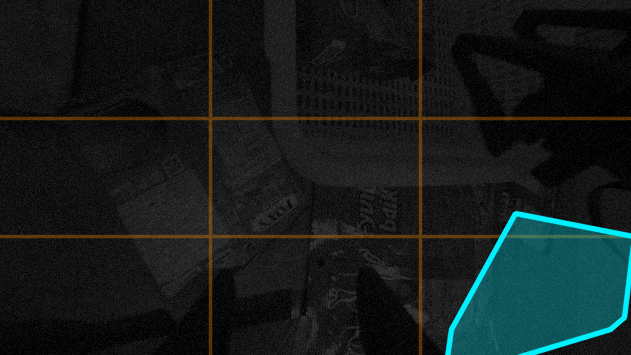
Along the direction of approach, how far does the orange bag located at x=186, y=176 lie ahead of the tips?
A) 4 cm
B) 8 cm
B
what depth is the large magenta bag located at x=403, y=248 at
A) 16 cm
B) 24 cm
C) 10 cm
B
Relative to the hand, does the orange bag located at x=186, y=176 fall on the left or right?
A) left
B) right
A
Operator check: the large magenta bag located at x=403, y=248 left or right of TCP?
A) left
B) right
B
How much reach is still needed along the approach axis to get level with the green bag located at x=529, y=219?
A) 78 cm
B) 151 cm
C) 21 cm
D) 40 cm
C
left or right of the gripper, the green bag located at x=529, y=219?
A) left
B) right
B
